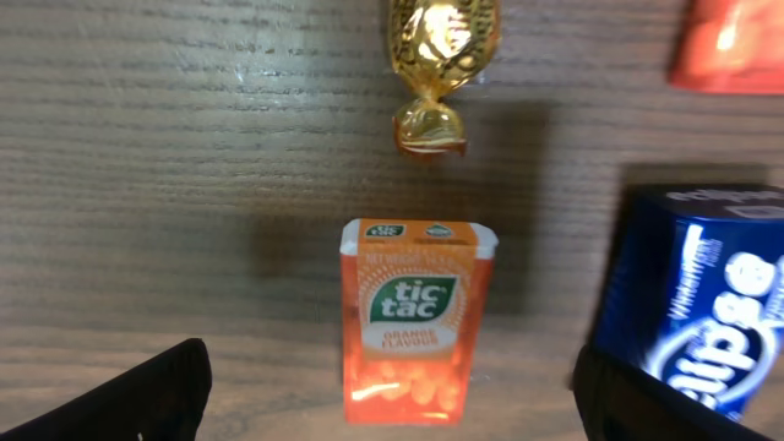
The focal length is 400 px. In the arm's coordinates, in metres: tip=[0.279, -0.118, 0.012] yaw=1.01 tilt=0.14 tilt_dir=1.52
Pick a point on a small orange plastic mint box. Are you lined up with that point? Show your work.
Small orange plastic mint box: at (417, 321)
Going straight down, the gripper lands at: (382, 341)
Error right in the picture ≈ 0.009 m
Error up in the picture ≈ 0.007 m
Picture right, in the arm's axes = (cos(yaw), sin(yaw)) = (cos(1.01), sin(1.01)) = (0.532, 0.847)
Picture up, in the arm's axes = (-sin(yaw), cos(yaw)) = (-0.847, 0.532)
Move = error right * picture right + error up * picture up = 0.009 * (0.532, 0.847) + 0.007 * (-0.847, 0.532) = (-0.001, 0.011) m
Goal = tip + move = (0.279, -0.118) + (-0.001, 0.011) = (0.278, -0.107) m
Length of the move = sqrt((-0.001)^2 + 0.011^2) = 0.011 m
Lined up (within 0.02 m)? 0.011 < 0.02, so yes
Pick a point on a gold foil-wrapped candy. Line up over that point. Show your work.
Gold foil-wrapped candy: at (437, 55)
Going straight down, the gripper lands at: (382, 341)
Error right in the picture ≈ 0.012 m
Error up in the picture ≈ 0.070 m
Picture right, in the arm's axes = (cos(yaw), sin(yaw)) = (cos(1.01), sin(1.01)) = (0.532, 0.847)
Picture up, in the arm's axes = (-sin(yaw), cos(yaw)) = (-0.847, 0.532)
Move = error right * picture right + error up * picture up = 0.012 * (0.532, 0.847) + 0.070 * (-0.847, 0.532) = (-0.053, 0.047) m
Goal = tip + move = (0.279, -0.118) + (-0.053, 0.047) = (0.226, -0.071) m
Length of the move = sqrt((-0.053)^2 + 0.047^2) = 0.071 m
Lined up before the move (within 0.02 m)? 0.071 >= 0.02, so no
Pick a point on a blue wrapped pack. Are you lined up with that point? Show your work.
Blue wrapped pack: at (703, 311)
Going straight down, the gripper lands at: (382, 341)
Error right in the picture ≈ 0.076 m
Error up in the picture ≈ 0.013 m
Picture right, in the arm's axes = (cos(yaw), sin(yaw)) = (cos(1.01), sin(1.01)) = (0.532, 0.847)
Picture up, in the arm's axes = (-sin(yaw), cos(yaw)) = (-0.847, 0.532)
Move = error right * picture right + error up * picture up = 0.076 * (0.532, 0.847) + 0.013 * (-0.847, 0.532) = (0.029, 0.071) m
Goal = tip + move = (0.279, -0.118) + (0.029, 0.071) = (0.308, -0.047) m
Length of the move = sqrt(0.029^2 + 0.071^2) = 0.077 m
Lined up (within 0.02 m)? 0.077 >= 0.02, so no
